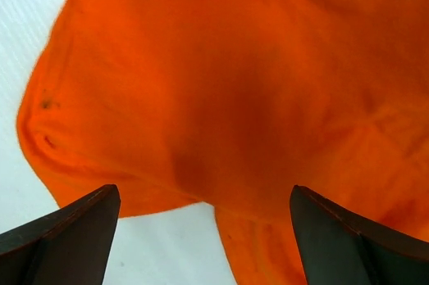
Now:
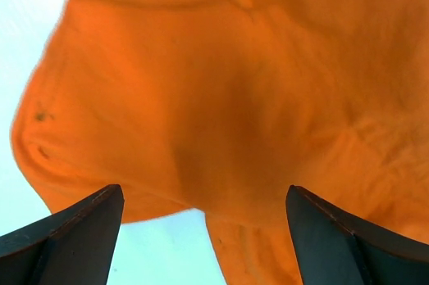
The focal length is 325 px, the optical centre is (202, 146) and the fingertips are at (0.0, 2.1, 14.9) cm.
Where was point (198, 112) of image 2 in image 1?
[206, 101]
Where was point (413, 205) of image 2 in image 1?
out of view
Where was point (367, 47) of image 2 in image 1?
[389, 27]
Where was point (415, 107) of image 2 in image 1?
out of view
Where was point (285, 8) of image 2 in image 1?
out of view
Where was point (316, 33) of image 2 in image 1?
[332, 13]
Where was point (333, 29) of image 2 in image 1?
[351, 8]
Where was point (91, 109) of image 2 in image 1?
[98, 97]
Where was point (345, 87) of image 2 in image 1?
[364, 73]
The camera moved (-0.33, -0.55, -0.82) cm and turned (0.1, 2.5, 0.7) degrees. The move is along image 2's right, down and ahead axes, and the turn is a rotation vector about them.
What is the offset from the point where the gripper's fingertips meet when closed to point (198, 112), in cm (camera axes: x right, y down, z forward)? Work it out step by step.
Same point in image 1: (206, 101)
Lens distortion: small, but the shift is too small to rely on once the turn is undone
Depth by eye ≈ 19.4 cm
Right of the camera = (x - centre x) · depth / focal length = (198 - 202) · 19.4 / 325 = -0.2 cm
Down from the camera = (y - centre y) · depth / focal length = (112 - 146) · 19.4 / 325 = -2.0 cm
From the fingertips = (right, down, depth) - fingertips = (-0.2, -2.0, 19.4) - (0.0, 2.1, 14.9) = (-0.2, -4.1, 4.5) cm
Between the fingers? no
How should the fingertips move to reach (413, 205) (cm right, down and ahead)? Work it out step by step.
Same point in image 1: out of view, so can't triangulate
Depth by eye ≈ 21.1 cm
Right of the camera ≈ 13.9 cm
Down from the camera ≈ 4.0 cm
From the fingertips = (right, down, depth) - fingertips = (13.9, 4.0, 21.1) - (0.0, 2.1, 14.9) = (13.9, 1.9, 6.2) cm
Between the fingers? no
